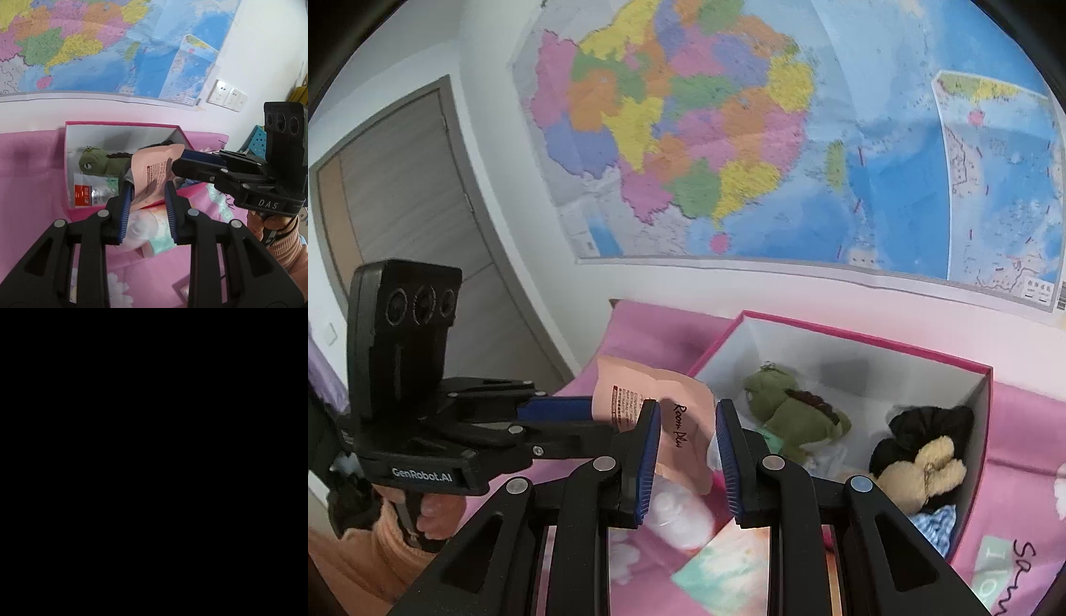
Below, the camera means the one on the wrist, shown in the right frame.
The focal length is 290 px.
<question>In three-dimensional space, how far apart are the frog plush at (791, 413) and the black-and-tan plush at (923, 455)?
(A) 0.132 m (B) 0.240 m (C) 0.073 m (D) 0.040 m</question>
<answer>A</answer>
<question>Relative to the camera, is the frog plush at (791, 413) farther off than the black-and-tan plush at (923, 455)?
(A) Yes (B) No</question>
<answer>A</answer>
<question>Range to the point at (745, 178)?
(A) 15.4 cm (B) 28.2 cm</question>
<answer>B</answer>
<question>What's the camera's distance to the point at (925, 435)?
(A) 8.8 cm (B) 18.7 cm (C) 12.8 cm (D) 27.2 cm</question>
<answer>B</answer>
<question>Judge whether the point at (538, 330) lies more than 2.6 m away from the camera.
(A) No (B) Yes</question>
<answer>A</answer>
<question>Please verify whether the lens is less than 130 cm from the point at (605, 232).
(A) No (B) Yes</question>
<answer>B</answer>
